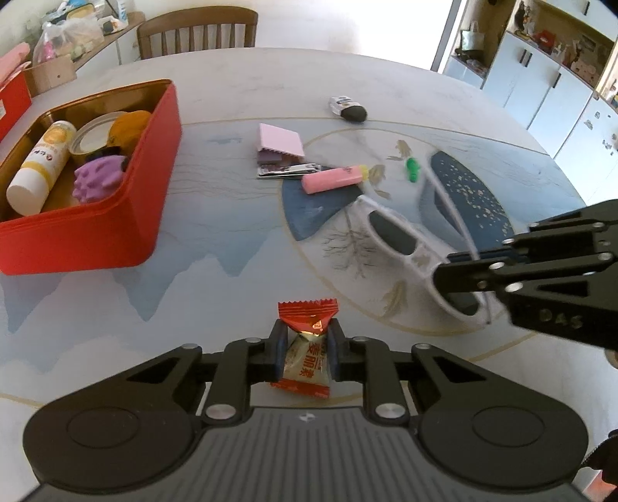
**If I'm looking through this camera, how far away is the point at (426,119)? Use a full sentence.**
From where the picture was taken, the point at (426,119) is about 35.5 cm away.

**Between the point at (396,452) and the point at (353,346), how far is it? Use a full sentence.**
The point at (396,452) lies at a distance from the point at (353,346) of about 6.5 cm.

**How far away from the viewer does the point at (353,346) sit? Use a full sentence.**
In this image, the depth of the point at (353,346) is roughly 10.9 cm.

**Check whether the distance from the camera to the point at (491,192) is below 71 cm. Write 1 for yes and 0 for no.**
1

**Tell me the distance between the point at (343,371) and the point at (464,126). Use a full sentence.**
Measured in 3D, the distance from the point at (343,371) to the point at (464,126) is 43.6 cm.

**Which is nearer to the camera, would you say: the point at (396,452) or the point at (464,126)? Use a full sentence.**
Between the point at (396,452) and the point at (464,126), the one closer to the camera is the point at (396,452).

